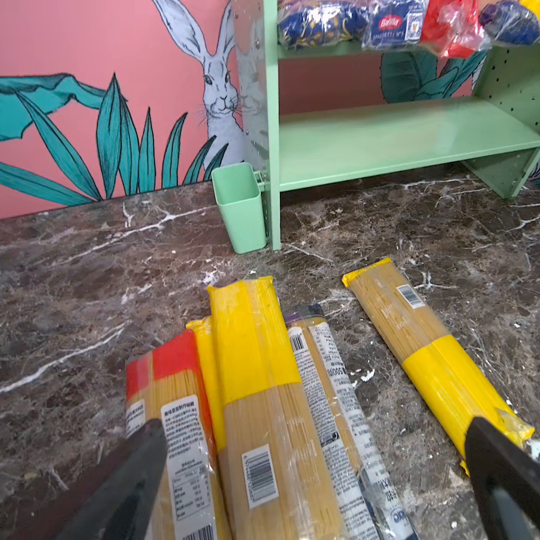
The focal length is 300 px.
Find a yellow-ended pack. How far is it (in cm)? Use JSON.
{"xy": [458, 392], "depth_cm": 33.1}
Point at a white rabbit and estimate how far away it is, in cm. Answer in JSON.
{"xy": [221, 94], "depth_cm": 56.7}
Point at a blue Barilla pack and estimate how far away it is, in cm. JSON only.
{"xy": [395, 17], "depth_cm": 28.5}
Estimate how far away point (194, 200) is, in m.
0.577
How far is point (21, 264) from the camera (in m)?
0.458
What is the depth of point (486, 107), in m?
0.606
